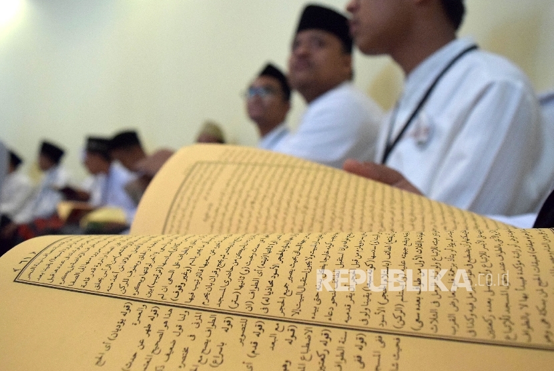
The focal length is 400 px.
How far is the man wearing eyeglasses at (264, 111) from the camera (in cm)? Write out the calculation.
Edges: (267, 63), (267, 149)
Actual size ≈ 26.4 cm
Size in the image = 149 - 63 = 86 px
Distance = focal length * actual size / size in the image = 400 * 26.4 / 86 = 122.8 cm
